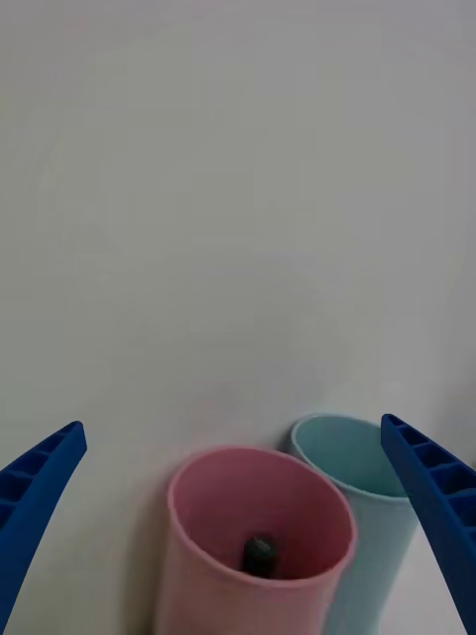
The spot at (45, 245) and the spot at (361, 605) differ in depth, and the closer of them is the spot at (45, 245).
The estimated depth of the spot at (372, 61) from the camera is 40 centimeters.
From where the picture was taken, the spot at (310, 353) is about 47 centimeters away.
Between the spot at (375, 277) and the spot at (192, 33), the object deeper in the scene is the spot at (375, 277).
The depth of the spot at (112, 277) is 29 centimeters.
